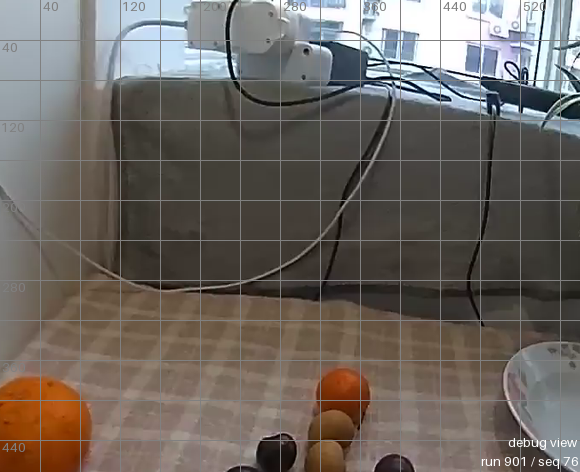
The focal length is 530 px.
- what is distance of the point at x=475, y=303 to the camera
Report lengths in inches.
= 19.5
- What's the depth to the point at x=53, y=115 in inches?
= 16.4
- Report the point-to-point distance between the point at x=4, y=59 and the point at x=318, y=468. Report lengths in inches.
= 14.0
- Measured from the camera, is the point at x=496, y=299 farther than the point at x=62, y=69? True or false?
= True
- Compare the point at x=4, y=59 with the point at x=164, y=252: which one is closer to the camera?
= point at x=4, y=59
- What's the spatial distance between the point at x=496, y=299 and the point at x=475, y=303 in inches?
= 0.9
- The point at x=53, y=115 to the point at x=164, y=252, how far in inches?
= 7.0
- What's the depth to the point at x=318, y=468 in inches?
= 10.9
